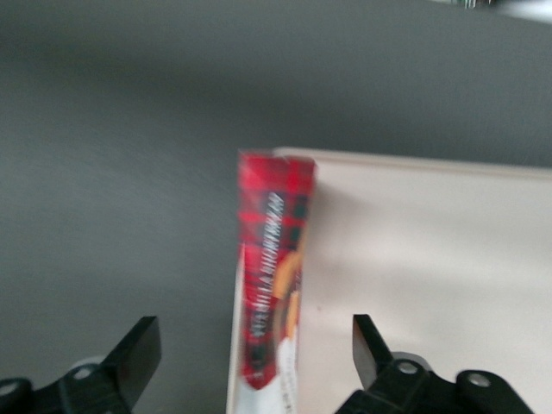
What is the current distance between the fingertips and the tray at pixel (431, 285) (inches)? About 7.4 inches.
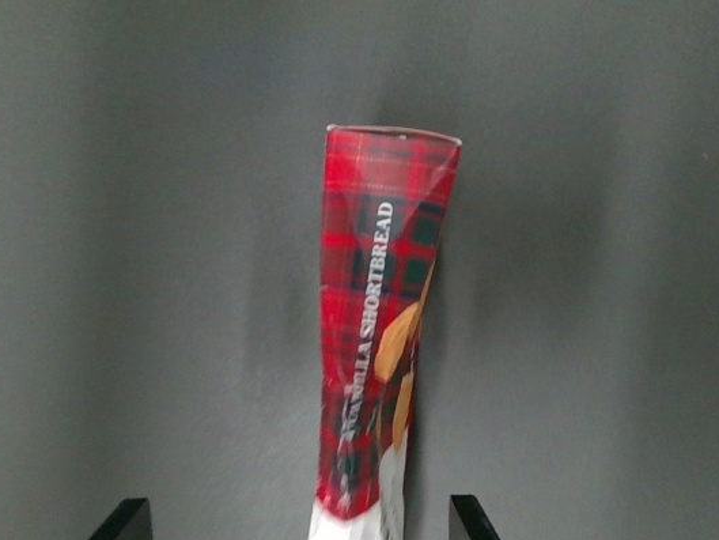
What is the current distance between the fingertips and the red cookie box at pixel (373, 369) (inches)? About 1.9 inches.
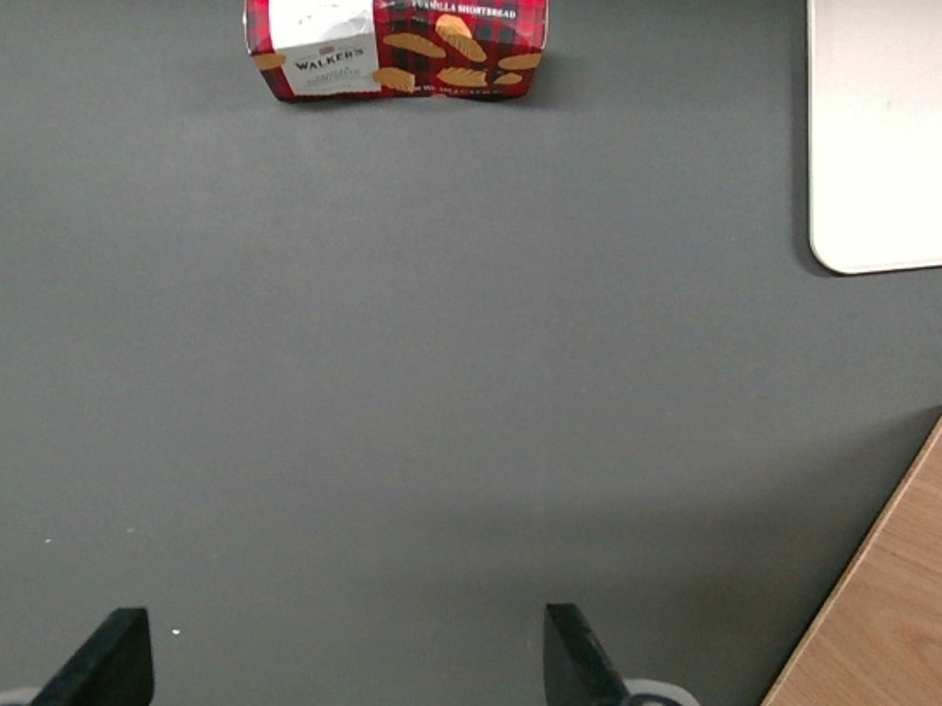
What is the current distance between the fingertips and the box at pixel (396, 44) (inches)? About 16.6 inches.
